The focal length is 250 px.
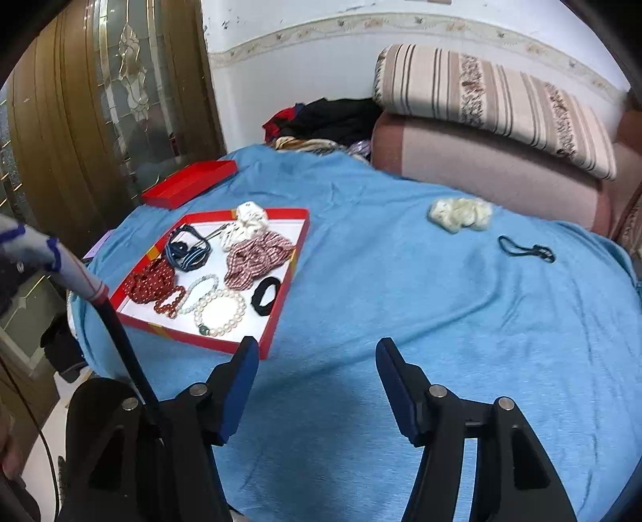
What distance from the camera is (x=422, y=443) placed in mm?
61

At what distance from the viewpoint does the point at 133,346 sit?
0.245 metres

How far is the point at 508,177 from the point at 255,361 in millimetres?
683

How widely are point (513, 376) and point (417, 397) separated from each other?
221 millimetres

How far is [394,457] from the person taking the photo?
0.156m

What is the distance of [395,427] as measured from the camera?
0.176 m

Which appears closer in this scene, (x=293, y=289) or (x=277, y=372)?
(x=277, y=372)

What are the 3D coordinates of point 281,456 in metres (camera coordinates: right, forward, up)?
(-0.029, 0.165, -0.150)

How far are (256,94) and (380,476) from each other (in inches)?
52.83

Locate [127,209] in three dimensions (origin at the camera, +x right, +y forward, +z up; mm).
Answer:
(-807, 792, 288)

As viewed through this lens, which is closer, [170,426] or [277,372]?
[170,426]

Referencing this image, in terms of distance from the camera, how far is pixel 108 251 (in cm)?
41.5

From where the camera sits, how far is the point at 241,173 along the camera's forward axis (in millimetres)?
635

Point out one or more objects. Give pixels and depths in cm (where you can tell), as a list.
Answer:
- black hair tie (266, 291)
- cream scrunchie (462, 213): 37.1 cm
- blue blanket (401, 321): 26.1 cm
- thin dark hair tie (526, 250)

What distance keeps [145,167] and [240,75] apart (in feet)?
2.106

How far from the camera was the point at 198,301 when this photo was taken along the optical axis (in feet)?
0.952

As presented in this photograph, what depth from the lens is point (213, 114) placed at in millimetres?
962

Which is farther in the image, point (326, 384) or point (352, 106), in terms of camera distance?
point (352, 106)
